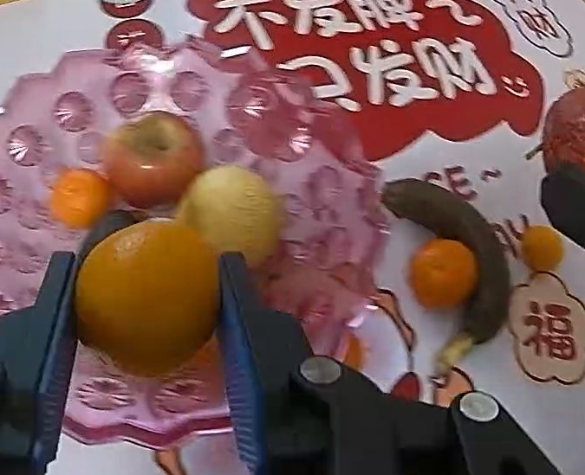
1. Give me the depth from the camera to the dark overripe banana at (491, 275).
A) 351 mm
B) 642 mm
A)
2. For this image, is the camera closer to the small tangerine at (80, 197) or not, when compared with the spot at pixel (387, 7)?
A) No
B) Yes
B)
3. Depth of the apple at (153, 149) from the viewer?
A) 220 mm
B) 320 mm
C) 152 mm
B)
